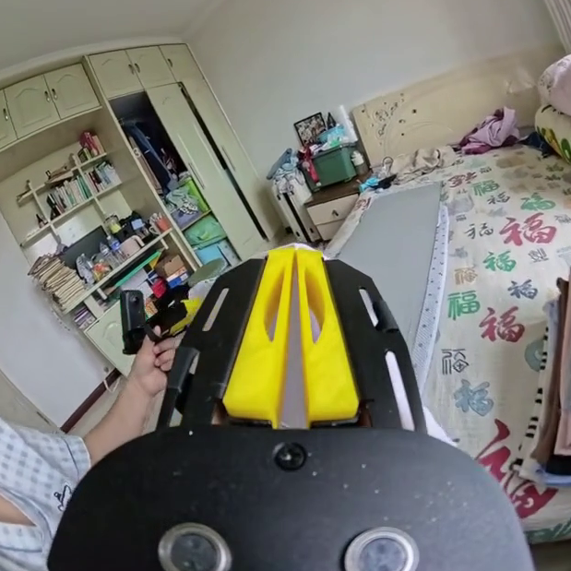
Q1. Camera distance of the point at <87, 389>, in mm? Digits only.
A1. 2424

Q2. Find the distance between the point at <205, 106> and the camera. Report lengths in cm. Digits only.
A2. 270.4

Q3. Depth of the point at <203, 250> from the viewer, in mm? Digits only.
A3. 2852

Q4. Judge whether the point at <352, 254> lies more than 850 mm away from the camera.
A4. yes

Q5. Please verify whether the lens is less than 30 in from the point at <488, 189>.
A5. no

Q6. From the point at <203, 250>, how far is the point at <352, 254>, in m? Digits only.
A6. 2.038

